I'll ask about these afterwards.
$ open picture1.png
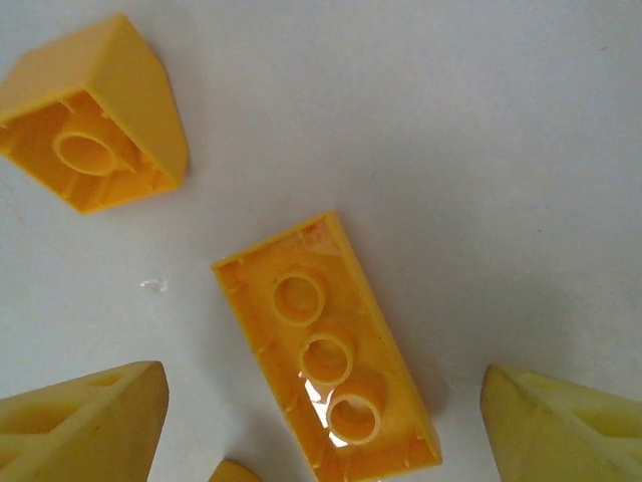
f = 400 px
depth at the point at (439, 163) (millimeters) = 92
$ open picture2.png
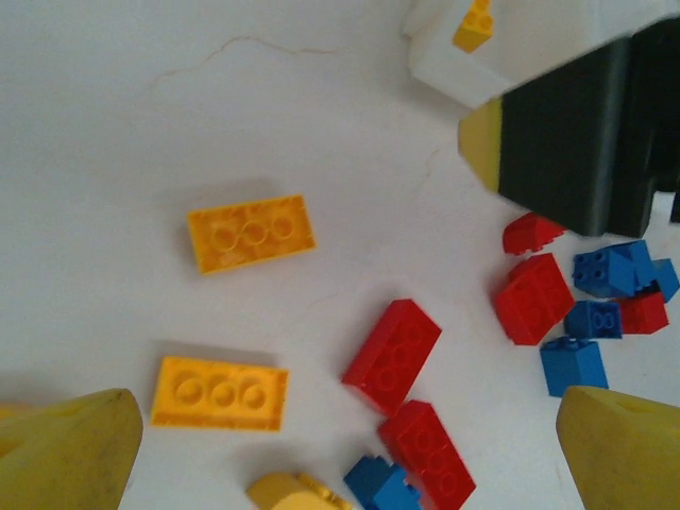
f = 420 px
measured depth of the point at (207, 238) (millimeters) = 204
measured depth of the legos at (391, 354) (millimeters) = 244
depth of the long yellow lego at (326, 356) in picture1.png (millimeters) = 96
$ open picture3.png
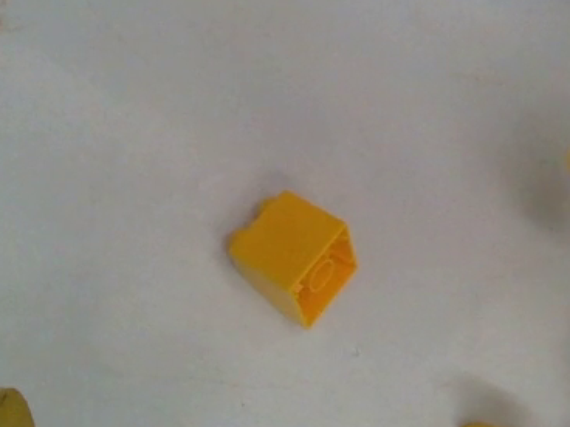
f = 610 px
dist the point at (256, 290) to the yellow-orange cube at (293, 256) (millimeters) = 28
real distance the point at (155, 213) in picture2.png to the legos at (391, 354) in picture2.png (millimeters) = 151
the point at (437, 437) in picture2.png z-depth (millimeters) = 250
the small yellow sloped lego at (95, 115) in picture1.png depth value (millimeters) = 84
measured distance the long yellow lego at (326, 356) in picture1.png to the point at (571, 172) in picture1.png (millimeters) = 70
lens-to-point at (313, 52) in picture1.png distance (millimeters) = 94
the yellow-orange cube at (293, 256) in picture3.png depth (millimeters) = 203
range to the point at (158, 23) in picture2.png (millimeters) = 229
